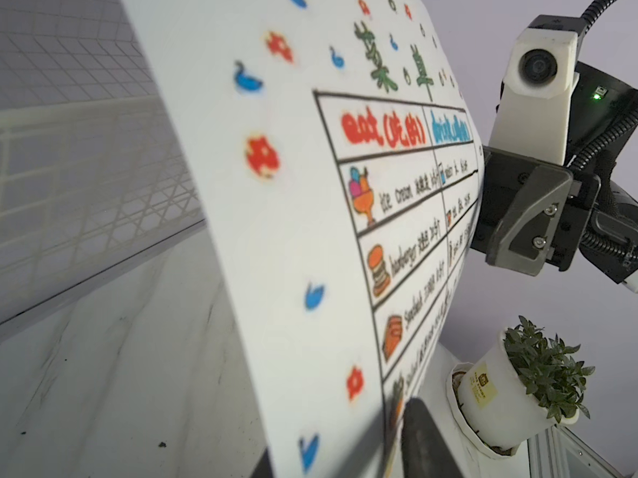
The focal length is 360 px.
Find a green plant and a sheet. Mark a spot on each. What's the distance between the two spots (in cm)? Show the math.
Green plant: pixel (553, 375), depth ≈ 57.7 cm
Sheet: pixel (293, 48), depth ≈ 6.6 cm
Offset in the image plane ≈ 41.5 cm
Depth offset = 57.7 - 6.6 = 51.1 cm
Distance = √(offset in the image plane² + depth offset²) = √(41.5² + 51.1²) = 65.8 cm
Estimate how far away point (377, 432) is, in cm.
8.1
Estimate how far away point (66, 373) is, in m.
0.378
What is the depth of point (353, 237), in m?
0.076
